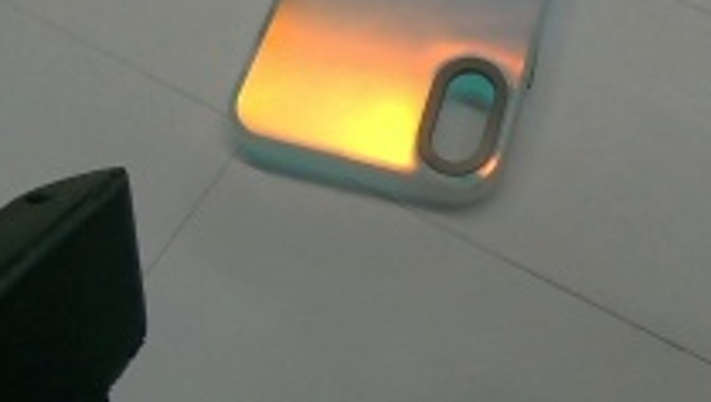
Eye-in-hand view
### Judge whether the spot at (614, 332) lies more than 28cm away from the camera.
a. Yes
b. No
b. No

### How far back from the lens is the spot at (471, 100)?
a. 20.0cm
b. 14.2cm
a. 20.0cm

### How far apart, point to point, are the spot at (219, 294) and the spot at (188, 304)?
0.8cm.

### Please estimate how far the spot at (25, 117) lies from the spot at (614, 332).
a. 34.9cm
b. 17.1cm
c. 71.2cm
b. 17.1cm

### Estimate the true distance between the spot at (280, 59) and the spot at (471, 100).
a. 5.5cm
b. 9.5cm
a. 5.5cm

